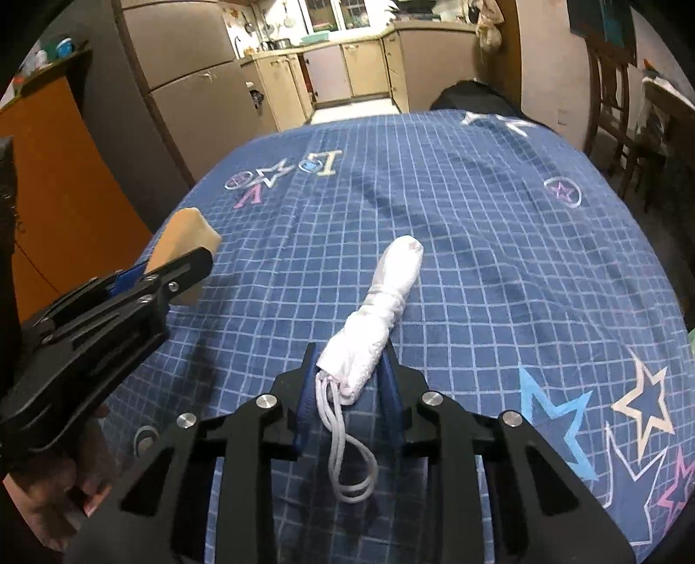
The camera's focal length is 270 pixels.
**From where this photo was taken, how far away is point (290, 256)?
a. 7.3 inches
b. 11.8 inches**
a

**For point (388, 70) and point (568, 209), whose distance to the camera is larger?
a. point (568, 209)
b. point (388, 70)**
b

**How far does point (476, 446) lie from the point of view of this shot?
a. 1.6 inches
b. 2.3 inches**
b

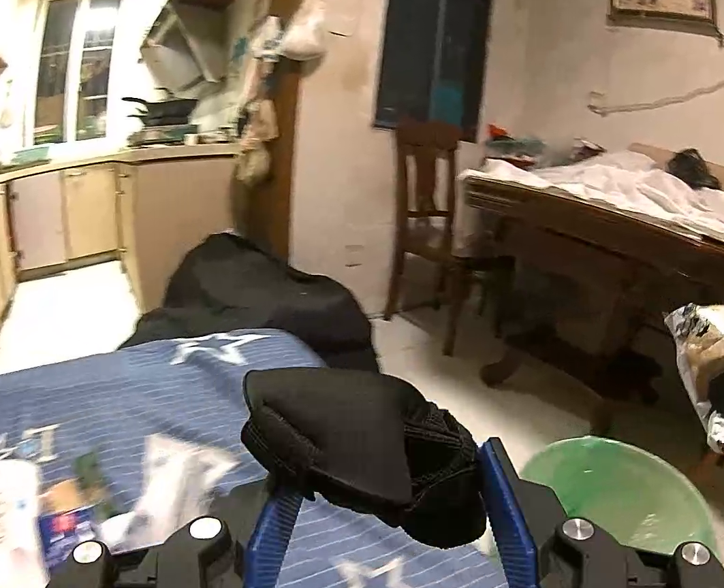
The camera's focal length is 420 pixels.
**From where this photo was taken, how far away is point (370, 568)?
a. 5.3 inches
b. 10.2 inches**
b

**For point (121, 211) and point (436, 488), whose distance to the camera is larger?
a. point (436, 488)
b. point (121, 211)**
b

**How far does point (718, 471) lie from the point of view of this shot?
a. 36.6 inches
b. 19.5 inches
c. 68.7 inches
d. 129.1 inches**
a

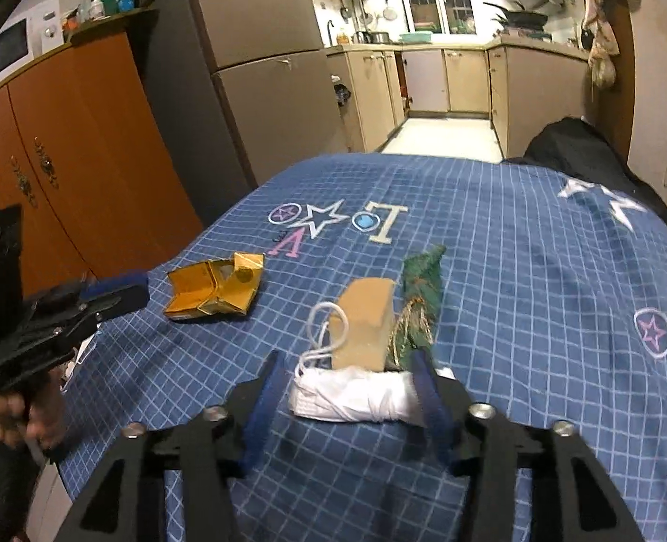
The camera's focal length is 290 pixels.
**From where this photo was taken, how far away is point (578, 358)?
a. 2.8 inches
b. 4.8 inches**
b

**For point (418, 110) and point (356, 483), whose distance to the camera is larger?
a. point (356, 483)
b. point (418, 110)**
b

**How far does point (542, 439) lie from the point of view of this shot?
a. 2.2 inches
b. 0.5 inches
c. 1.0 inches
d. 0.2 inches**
a

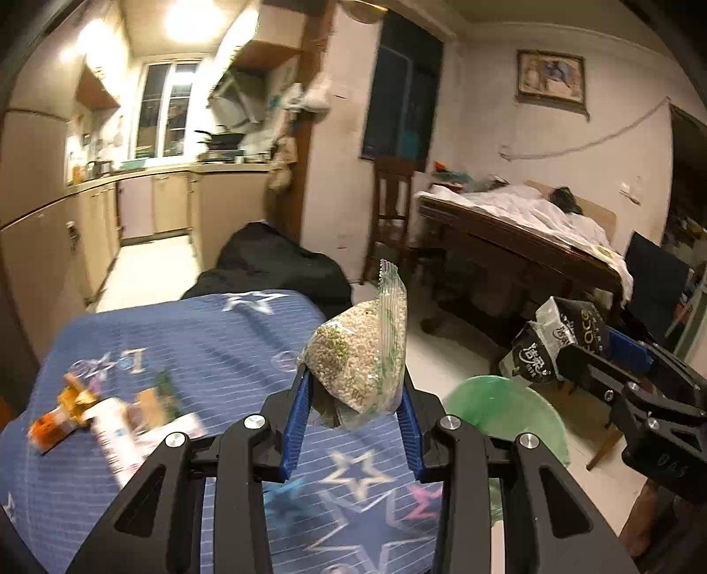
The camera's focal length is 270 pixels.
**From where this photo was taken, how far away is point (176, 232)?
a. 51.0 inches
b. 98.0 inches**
b

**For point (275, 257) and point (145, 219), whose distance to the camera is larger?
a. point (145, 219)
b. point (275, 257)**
a

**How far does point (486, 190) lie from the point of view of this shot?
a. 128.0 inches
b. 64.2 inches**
b

